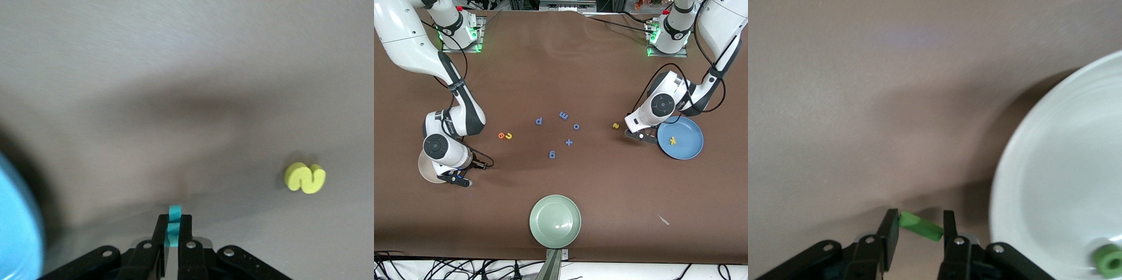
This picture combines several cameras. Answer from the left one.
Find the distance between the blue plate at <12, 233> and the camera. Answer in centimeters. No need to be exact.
16cm
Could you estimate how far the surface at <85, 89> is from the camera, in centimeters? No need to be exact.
14cm
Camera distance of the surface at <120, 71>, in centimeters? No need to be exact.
14cm
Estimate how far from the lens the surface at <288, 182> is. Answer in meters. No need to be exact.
0.15m
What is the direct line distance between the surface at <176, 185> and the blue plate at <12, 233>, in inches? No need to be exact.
5in
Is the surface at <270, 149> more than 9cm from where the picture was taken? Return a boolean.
true
